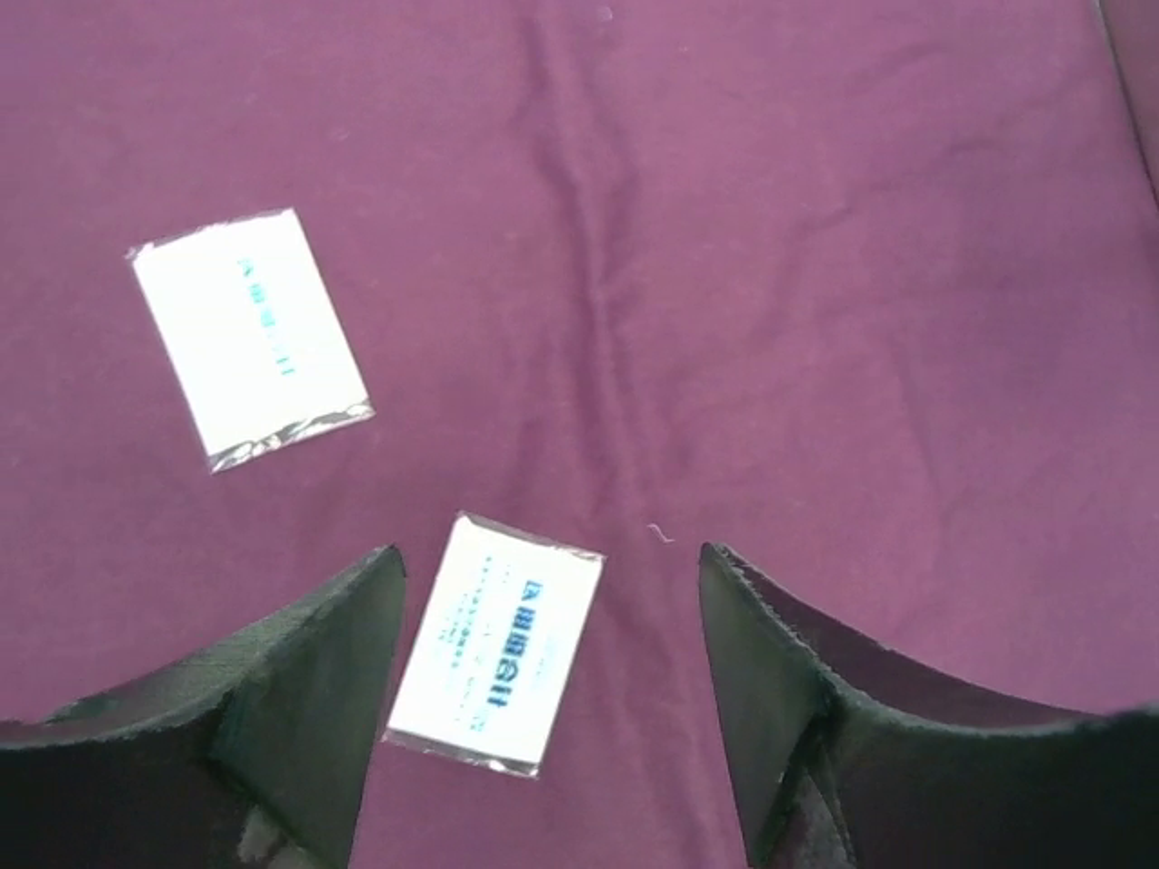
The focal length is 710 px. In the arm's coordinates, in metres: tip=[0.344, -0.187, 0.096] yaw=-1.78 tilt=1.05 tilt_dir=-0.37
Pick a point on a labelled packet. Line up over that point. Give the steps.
Labelled packet: pixel (480, 692)
Where the gripper would land: (499, 561)
Error right in the image ≈ -0.004 m
Error up in the image ≈ -0.040 m
Image right, in the arm's axes = (cos(yaw), sin(yaw)) = (cos(-1.78), sin(-1.78)) = (-0.208, -0.978)
Image up, in the arm's axes = (-sin(yaw), cos(yaw)) = (0.978, -0.208)
Move = error right * image right + error up * image up = -0.004 * (-0.208, -0.978) + (-0.040) * (0.978, -0.208) = (-0.038, 0.012) m
Goal = tip + move = (0.344, -0.187) + (-0.038, 0.012) = (0.306, -0.175) m
Length of the move = sqrt((-0.038)^2 + 0.012^2) = 0.040 m
Lined up before moving (within 0.02 m)? 0.040 >= 0.02, so no
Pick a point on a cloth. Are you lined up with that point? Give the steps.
Cloth: pixel (786, 281)
Where the gripper would land: (499, 561)
Error right in the image ≈ 0.112 m
Error up in the image ≈ 0.108 m
Image right, in the arm's axes = (cos(yaw), sin(yaw)) = (cos(-1.78), sin(-1.78)) = (-0.208, -0.978)
Image up, in the arm's axes = (-sin(yaw), cos(yaw)) = (0.978, -0.208)
Move = error right * image right + error up * image up = 0.112 * (-0.208, -0.978) + 0.108 * (0.978, -0.208) = (0.082, -0.132) m
Goal = tip + move = (0.344, -0.187) + (0.082, -0.132) = (0.426, -0.319) m
Length of the move = sqrt(0.082^2 + (-0.132)^2) = 0.155 m
Lined up (within 0.02 m)? 0.155 >= 0.02, so no
